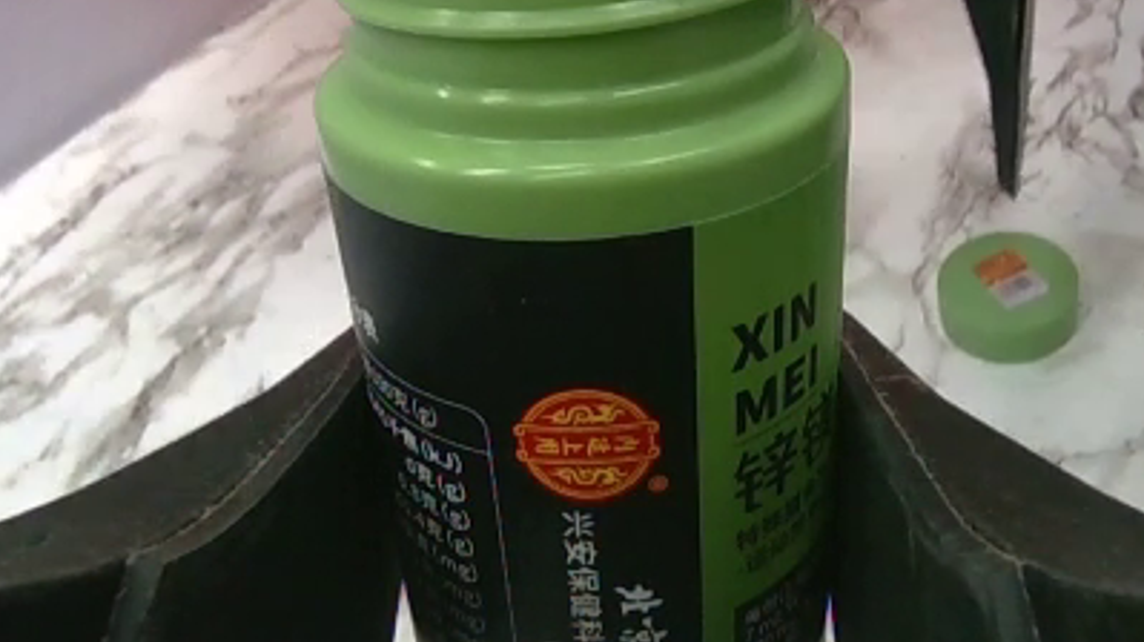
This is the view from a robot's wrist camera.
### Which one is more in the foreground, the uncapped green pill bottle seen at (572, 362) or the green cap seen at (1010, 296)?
uncapped green pill bottle

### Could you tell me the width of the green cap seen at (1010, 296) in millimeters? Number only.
48

